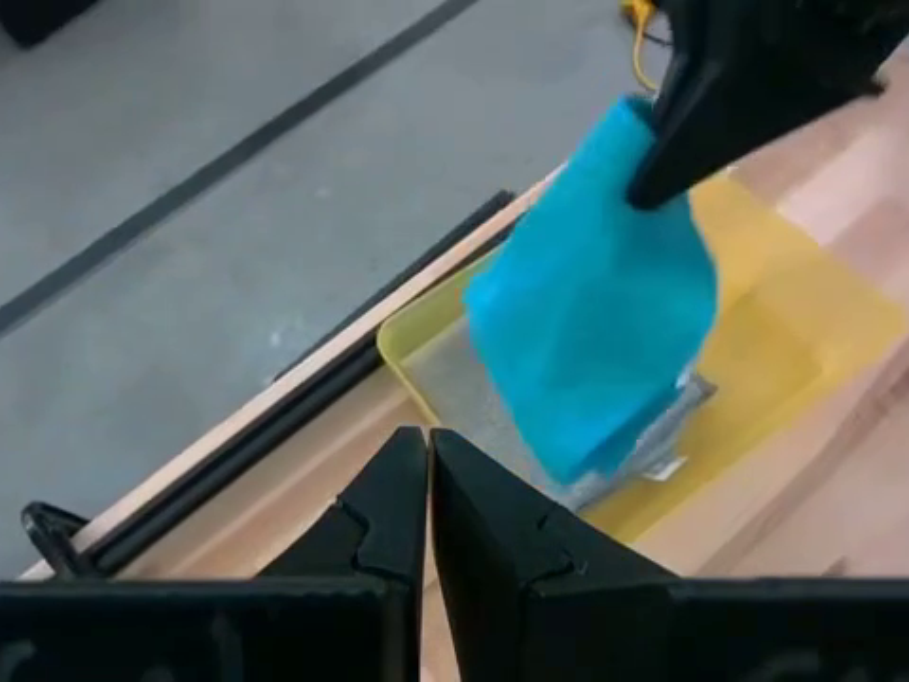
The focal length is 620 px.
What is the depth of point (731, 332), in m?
0.42
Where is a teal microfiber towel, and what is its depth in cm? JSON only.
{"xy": [593, 296], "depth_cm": 26.6}
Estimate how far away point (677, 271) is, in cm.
25.7
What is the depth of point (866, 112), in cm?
48.0
